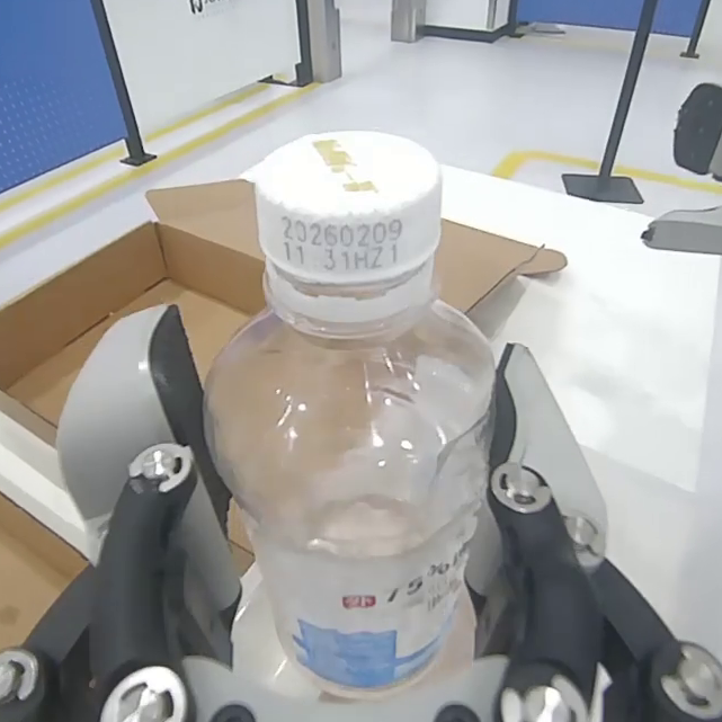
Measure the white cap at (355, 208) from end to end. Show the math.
Real size ≈ 3.0 cm
Opposite edges: (257, 208), (439, 208)
Size in pixels = 439 - 257 = 182 px
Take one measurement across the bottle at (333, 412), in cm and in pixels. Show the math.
Real size ≈ 5.9 cm
Opposite edges: (205, 406), (490, 421)
Size in pixels = √((490 - 205)² + (421 - 406)²) = 285 px
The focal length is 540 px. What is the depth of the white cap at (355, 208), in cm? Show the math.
Depth = focal length · real size / size in pixels = 540 · 3.0 / 182 = 8.9 cm
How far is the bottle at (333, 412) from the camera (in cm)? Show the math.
Depth = focal length · real size / size in pixels = 540 · 5.9 / 285 = 11.2 cm
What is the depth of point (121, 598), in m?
0.07
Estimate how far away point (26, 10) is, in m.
2.03
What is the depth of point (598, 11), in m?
3.96
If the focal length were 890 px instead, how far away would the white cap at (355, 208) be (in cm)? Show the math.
Depth = focal length · real size / size in pixels = 890 · 3.0 / 182 = 14.7 cm
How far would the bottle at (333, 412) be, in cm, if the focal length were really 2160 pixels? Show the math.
Depth = focal length · real size / size in pixels = 2160 · 5.9 / 285 = 44.7 cm
